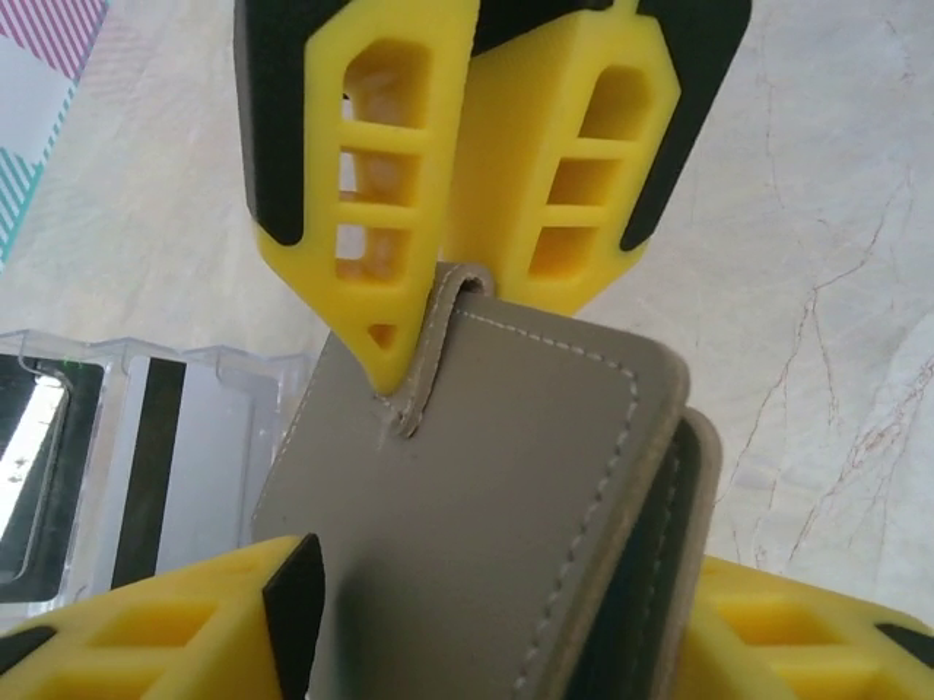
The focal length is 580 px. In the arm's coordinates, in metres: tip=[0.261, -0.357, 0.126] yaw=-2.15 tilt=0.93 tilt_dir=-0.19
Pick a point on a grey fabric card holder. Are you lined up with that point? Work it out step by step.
Grey fabric card holder: pixel (511, 531)
Going straight down, the gripper lands at: (463, 568)
Gap right in the picture ≈ 0.018 m
Gap up in the picture ≈ 0.004 m
Picture right, in the arm's axes = (cos(yaw), sin(yaw)) = (cos(-2.15), sin(-2.15)) = (-0.547, -0.837)
Picture up, in the arm's axes = (-sin(yaw), cos(yaw)) = (0.837, -0.547)
Move = gap right * picture right + gap up * picture up = 0.018 * (-0.547, -0.837) + 0.004 * (0.837, -0.547) = (-0.006, -0.017) m
New position = tip + move = (0.261, -0.357) + (-0.006, -0.017) = (0.255, -0.374) m
Length of the move = sqrt((-0.006)^2 + (-0.017)^2) = 0.018 m
Lined up (within 0.02 m)? 0.018 < 0.02, so yes
